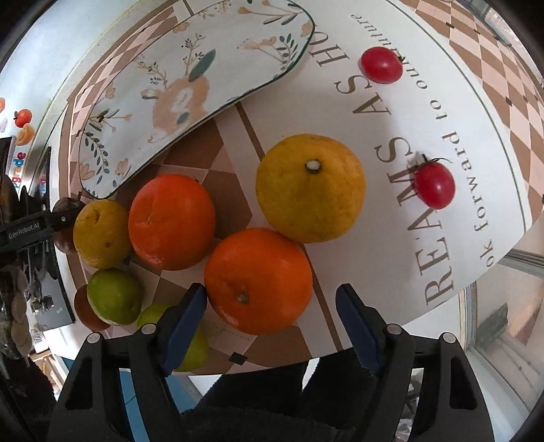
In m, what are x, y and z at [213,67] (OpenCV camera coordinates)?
(-0.050, -0.143, 0.137)

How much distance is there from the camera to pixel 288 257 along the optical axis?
10.3 centimetres

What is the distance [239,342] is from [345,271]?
0.332 ft

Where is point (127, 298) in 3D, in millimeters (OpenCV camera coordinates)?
(-124, 58, 145)

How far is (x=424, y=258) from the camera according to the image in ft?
0.389

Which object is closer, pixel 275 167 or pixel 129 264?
pixel 275 167

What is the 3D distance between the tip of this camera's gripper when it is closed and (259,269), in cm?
3.7

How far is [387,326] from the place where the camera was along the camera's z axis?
0.220 ft

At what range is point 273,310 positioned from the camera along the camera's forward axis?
0.098 m

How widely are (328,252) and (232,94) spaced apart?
13.5 cm

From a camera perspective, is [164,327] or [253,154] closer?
[164,327]

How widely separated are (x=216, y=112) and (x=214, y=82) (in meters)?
0.052

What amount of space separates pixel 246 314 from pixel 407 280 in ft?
0.366

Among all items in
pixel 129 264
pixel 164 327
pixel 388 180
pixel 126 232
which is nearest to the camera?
pixel 164 327

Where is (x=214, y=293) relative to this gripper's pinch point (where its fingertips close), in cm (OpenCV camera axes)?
(-3.1, -0.4, -2.4)

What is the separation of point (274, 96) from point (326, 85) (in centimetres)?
4.1

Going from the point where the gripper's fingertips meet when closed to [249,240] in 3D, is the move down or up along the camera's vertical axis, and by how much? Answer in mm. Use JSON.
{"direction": "up", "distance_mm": 32}

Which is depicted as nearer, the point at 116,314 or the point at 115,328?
the point at 116,314

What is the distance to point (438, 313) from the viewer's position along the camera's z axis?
70.2cm

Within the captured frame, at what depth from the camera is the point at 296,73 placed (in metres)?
0.131

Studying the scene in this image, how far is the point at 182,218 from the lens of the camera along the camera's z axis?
0.111 meters

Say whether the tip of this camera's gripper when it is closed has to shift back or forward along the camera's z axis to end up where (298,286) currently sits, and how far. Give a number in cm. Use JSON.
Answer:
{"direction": "back", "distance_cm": 2.7}

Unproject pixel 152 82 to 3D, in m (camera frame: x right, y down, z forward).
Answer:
(-0.124, -0.157, 0.153)

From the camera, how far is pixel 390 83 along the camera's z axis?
10.8 cm

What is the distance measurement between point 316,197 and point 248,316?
0.066 m

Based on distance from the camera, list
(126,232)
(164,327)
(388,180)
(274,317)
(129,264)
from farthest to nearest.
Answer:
(129,264), (126,232), (388,180), (274,317), (164,327)

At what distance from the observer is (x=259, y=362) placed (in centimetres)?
15.1
